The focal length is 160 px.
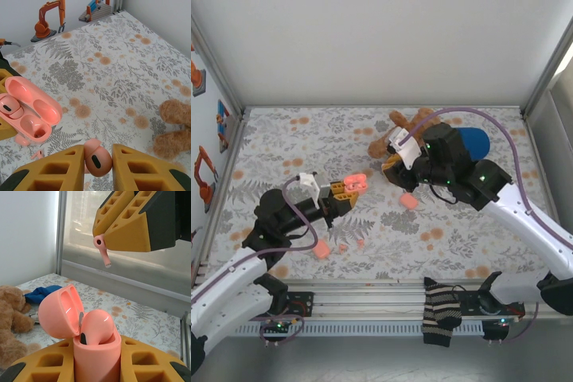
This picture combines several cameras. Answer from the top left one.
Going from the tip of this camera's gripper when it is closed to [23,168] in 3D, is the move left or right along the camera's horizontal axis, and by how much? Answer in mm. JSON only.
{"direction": "left", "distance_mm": 32}

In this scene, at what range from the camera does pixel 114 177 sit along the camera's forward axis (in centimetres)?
8.3

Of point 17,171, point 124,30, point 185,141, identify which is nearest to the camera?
point 17,171

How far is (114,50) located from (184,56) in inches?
10.53

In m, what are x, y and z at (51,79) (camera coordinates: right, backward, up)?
(-0.149, -0.538, 0.055)

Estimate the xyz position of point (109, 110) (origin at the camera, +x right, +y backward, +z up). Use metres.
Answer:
(0.041, -0.472, -0.045)

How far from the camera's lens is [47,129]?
146mm

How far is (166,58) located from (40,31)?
0.545 m

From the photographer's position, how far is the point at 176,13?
0.591 m

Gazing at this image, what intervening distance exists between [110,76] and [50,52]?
0.258 meters

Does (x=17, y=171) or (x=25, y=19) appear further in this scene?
(x=25, y=19)

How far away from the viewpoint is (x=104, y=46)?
0.625m

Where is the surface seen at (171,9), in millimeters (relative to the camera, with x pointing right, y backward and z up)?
(296, -605, 338)

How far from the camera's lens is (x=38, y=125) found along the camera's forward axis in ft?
0.479

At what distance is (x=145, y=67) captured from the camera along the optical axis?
564 mm

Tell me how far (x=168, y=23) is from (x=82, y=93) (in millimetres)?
474

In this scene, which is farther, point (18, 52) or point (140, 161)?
point (18, 52)

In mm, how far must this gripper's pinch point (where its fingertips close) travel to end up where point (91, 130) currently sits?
351

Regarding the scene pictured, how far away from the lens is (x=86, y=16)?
767 mm

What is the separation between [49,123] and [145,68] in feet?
1.602

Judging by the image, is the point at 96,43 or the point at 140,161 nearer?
the point at 140,161

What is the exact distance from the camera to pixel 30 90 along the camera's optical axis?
0.451 feet

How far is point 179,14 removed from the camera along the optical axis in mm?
584

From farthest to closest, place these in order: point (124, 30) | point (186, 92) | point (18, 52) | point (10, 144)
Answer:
point (124, 30) → point (18, 52) → point (186, 92) → point (10, 144)

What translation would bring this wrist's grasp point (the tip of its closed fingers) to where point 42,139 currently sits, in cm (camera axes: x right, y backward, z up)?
(-4.9, -4.7, -0.5)

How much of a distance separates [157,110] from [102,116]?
16.9cm

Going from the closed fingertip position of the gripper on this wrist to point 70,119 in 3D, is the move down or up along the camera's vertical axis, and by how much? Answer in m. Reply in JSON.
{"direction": "down", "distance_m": 0.036}
